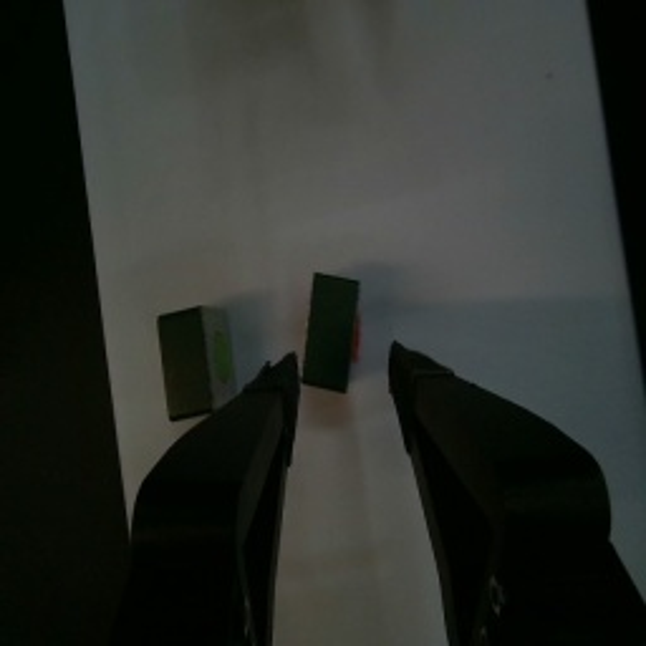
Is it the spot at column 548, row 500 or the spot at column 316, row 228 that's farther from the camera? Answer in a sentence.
Out of the spot at column 548, row 500 and the spot at column 316, row 228, the one further from the camera is the spot at column 316, row 228.
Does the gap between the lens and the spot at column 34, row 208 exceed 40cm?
no
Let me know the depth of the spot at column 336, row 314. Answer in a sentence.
The estimated depth of the spot at column 336, row 314 from the camera is 17cm.
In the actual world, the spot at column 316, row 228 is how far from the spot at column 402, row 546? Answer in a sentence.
The straight-line distance between the spot at column 316, row 228 and the spot at column 402, row 546 is 13cm.
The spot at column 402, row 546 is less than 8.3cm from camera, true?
no
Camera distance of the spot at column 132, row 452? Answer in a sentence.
Looking through the camera, the spot at column 132, row 452 is about 22cm away.
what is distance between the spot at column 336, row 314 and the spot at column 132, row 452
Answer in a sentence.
Going straight from the spot at column 336, row 314 to the spot at column 132, row 452 covers 13cm.
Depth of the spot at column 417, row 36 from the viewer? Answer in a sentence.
Looking through the camera, the spot at column 417, row 36 is about 21cm away.
